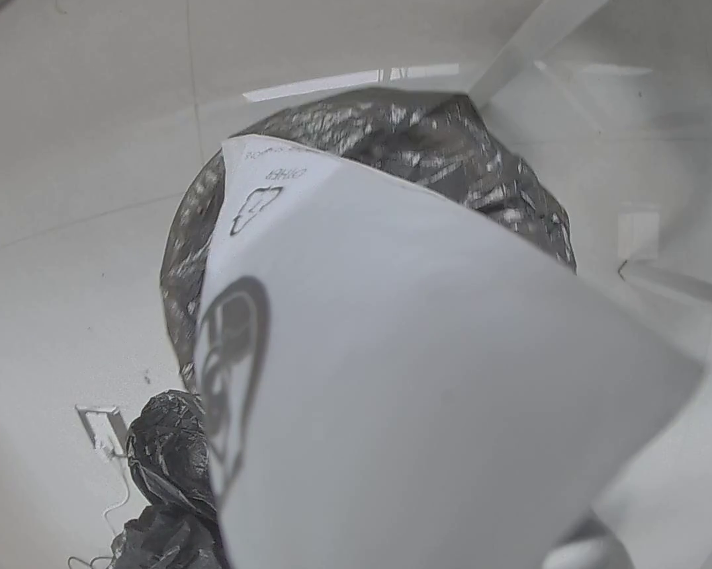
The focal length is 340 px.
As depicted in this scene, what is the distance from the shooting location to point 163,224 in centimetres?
45.9

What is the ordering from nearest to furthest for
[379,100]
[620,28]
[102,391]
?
[379,100] → [620,28] → [102,391]

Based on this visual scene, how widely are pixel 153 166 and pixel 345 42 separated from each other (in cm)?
31.8

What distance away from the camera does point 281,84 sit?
15.95 inches

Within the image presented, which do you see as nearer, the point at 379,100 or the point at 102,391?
the point at 379,100

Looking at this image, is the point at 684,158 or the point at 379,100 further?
the point at 684,158

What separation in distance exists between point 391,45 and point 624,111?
363 millimetres

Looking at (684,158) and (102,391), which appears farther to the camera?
(102,391)

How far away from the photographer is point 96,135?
0.430m

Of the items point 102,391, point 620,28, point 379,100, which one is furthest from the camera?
point 102,391

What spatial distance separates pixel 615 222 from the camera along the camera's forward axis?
16.67 inches

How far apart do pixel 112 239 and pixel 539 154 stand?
642mm

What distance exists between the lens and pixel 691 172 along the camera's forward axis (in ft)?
1.284

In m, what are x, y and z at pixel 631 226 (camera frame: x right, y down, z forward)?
(0.422, -0.087, 0.423)

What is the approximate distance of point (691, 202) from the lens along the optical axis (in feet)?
1.322

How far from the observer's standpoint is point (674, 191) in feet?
1.319

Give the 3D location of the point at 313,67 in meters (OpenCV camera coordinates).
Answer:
(-0.059, -0.283, 0.398)

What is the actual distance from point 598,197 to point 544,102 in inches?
6.33

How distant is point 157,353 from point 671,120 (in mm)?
912

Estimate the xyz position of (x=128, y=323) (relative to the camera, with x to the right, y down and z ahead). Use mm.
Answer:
(-368, 65, 498)

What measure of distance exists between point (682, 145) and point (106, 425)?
1135mm

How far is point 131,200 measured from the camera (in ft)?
1.486

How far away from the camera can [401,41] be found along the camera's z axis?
1.260 ft
